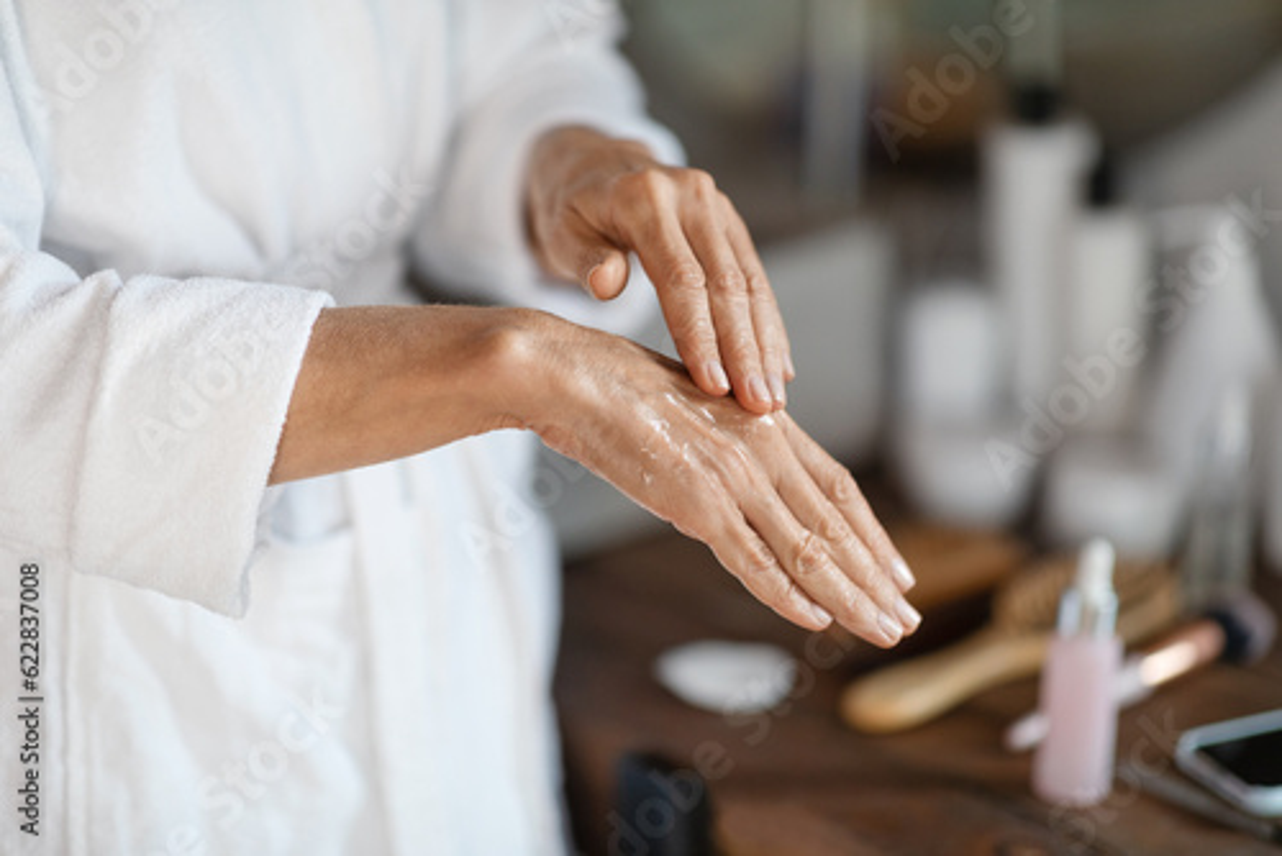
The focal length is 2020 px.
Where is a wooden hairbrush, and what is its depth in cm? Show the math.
Position in the image: (1003, 644)
Endpoints: (842, 716), (1170, 572)
Size in the image = √((1170 − 842)² + (716 − 572)²) = 358 px
Physical size ≈ 18.0 cm
Depth = focal length × physical size ÷ size in the image = 2020 × 18.0 ÷ 358 = 101.6 cm
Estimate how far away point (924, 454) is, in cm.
120.2
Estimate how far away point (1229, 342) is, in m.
1.131
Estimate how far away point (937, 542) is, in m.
1.100
